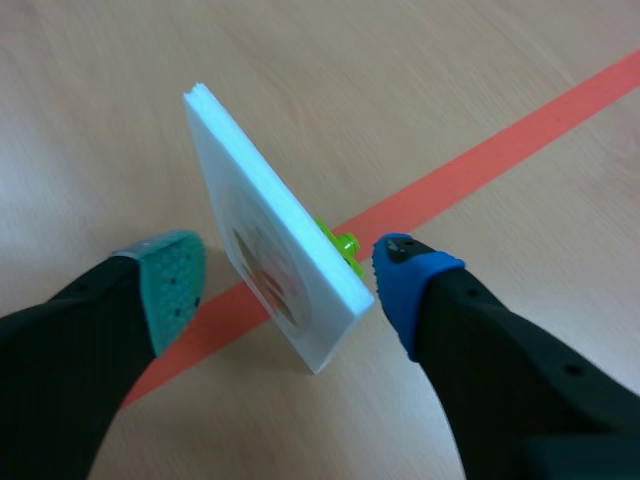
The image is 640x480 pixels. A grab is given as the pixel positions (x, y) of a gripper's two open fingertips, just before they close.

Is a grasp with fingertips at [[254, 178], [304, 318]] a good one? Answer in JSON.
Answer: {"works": false, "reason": "too_narrow"}

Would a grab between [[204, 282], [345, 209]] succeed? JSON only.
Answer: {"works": true}

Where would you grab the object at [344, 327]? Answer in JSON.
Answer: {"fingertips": [[228, 273], [319, 211]]}

